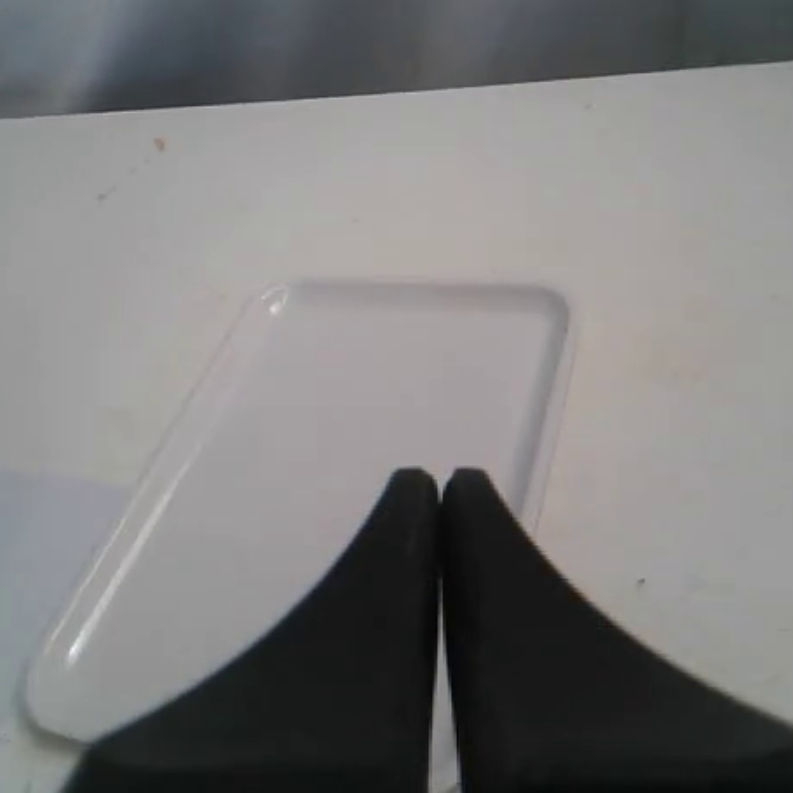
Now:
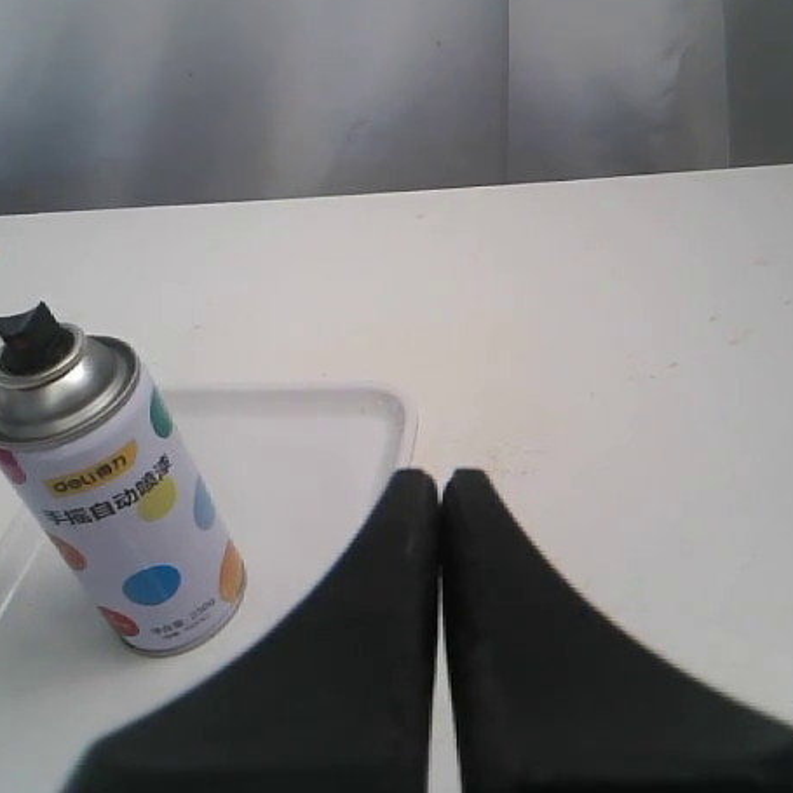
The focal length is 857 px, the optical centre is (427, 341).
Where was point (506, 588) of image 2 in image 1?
on the gripper
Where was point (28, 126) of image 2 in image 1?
[192, 17]
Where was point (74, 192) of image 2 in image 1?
[234, 85]
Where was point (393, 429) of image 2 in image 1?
[554, 330]
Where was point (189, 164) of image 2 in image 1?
[345, 55]
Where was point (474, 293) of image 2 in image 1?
[645, 189]
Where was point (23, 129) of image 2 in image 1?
[187, 20]
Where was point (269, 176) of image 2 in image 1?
[425, 67]
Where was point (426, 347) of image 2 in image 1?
[591, 246]
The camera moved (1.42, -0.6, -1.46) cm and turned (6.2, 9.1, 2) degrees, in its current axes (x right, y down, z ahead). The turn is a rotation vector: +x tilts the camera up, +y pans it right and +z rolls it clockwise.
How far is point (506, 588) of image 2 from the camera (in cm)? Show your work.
Same point in image 1: it moves with the camera, so can't triangulate
Depth ~ 8.3 cm
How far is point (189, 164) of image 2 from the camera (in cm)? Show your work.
Same point in image 1: (345, 55)
Lens distortion: small
With the camera's turn undone = (345, 55) rotated by (-6.2, -9.1, -2) degrees = (200, 154)
Disparity in x = 200 - 189 = 11 px
Pixels from centre = 200 - 427 = -227 px
Depth = (focal length * move right - pixels from centre * move ahead) / disparity = (857 * 1.42 - (-227) * (-1.46)) / 11 = (1216.94 - 331.42) / 11 = 885.52 / 11 = 80.5 cm
